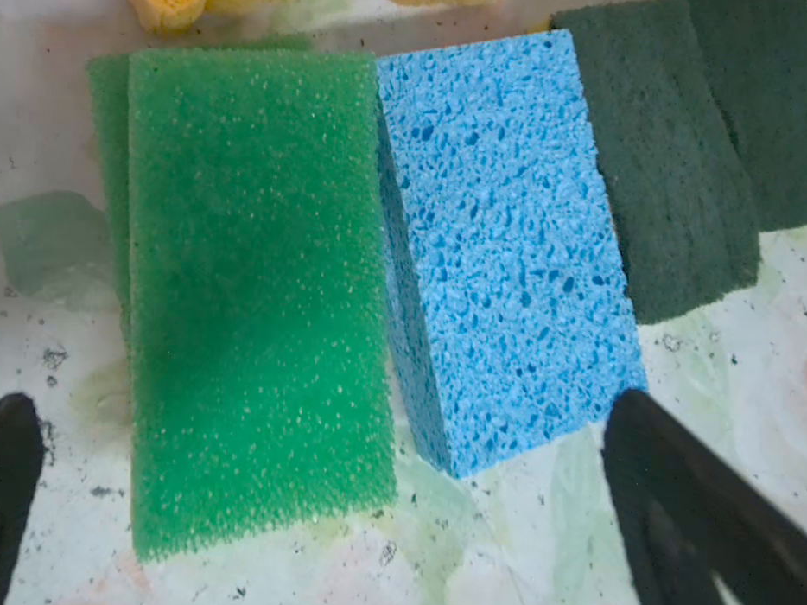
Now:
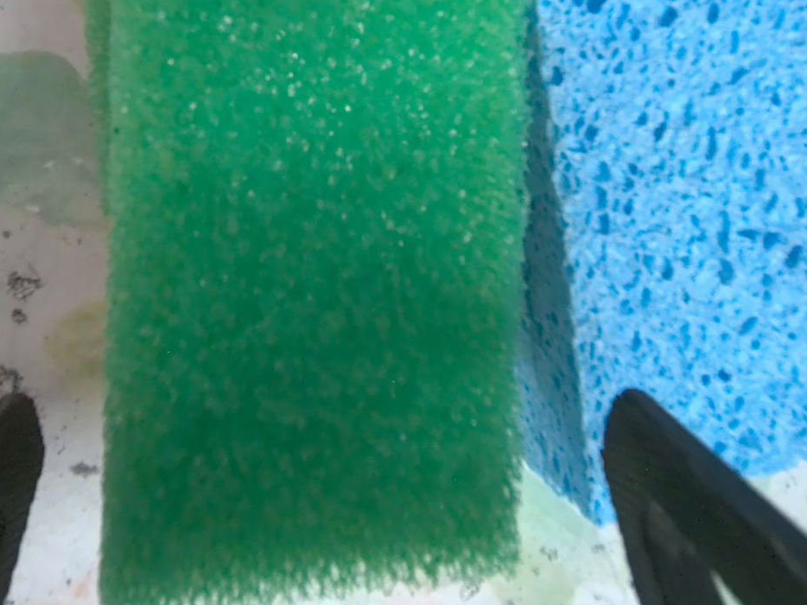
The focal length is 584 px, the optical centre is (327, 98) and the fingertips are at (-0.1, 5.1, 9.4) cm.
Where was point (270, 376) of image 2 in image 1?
[235, 388]
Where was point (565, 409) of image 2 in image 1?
[431, 402]
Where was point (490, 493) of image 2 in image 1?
[376, 454]
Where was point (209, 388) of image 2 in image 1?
[197, 398]
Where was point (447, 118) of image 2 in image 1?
[333, 218]
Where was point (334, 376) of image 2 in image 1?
[274, 385]
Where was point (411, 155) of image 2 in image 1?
[313, 242]
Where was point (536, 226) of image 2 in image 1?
[403, 279]
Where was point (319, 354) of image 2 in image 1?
[264, 372]
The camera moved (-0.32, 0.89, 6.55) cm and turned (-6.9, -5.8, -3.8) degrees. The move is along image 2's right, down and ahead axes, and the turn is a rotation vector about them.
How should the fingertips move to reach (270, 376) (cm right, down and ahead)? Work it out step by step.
Match in image 1: (235, 388)
Lens distortion: small, but non-square pixels can throw off triangulation
Estimated depth ≈ 8.9 cm
Right of the camera ≈ -0.9 cm
Down from the camera ≈ 4.0 cm
From the fingertips = (right, down, depth) - fingertips = (-0.9, 4.0, 8.9) - (-0.1, 5.1, 9.4) = (-0.8, -1.1, -0.5) cm
Would the fingertips close on that exact spot? maybe
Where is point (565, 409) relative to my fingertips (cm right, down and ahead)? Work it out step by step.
Match in image 1: (431, 402)
Lens distortion: small
Without the rotation = (431, 402) rotated by (6.9, 5.8, 3.8) degrees = (468, 331)
Disparity in x = 468 - 565 = -97 px
Pixels from centre = 468 - 327 = 141 px
Depth = (focal length · move right - pixels from centre · move ahead) / disparity = (584 · (-0.32) - 141 · 6.55) / (-97) = (-186.88 - 923.55) / (-97) = -1110.43 / (-97) = 11.4 cm
Right of the camera ≈ 4.7 cm
Down from the camera ≈ 5.7 cm
From the fingertips = (right, down, depth) - fingertips = (4.7, 5.7, 11.4) - (-0.1, 5.1, 9.4) = (4.8, 0.6, 2.0) cm
Would the fingertips close on that exact spot? maybe
